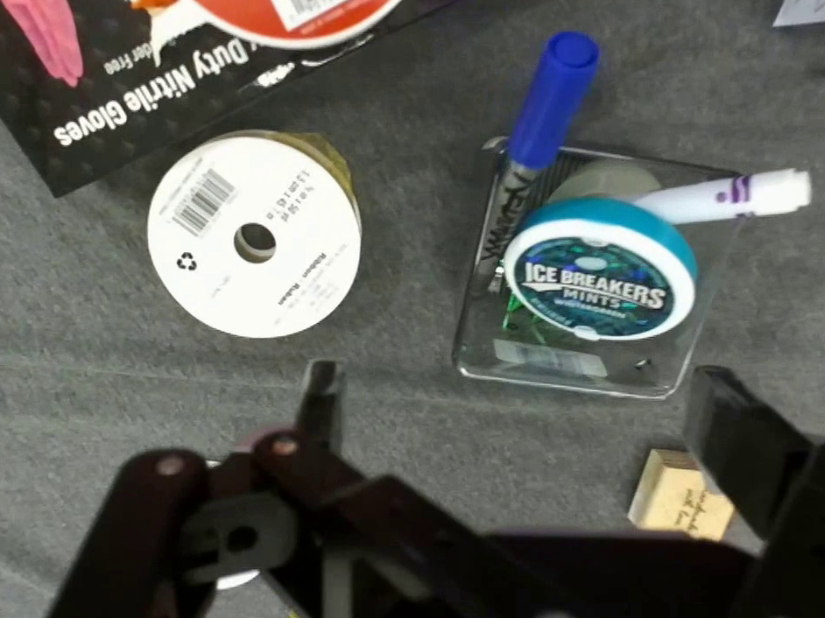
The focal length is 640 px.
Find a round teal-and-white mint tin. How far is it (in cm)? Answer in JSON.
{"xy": [601, 279], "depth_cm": 24.6}
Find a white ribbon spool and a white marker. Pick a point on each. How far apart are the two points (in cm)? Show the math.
White ribbon spool: at (256, 279), depth ≈ 31.7 cm
White marker: at (727, 196), depth ≈ 22.8 cm
Difference in the image plane ≈ 18.9 cm
Depth difference = 31.7 − 22.8 = 8.9 cm
Total distance = √(difference in the image plane² + depth difference²) = √(18.9² + 8.9²) = 20.9 cm
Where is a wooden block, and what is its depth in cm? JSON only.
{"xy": [684, 498], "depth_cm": 38.1}
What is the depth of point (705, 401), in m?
0.153
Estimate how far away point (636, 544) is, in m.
0.094
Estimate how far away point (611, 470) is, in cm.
39.6
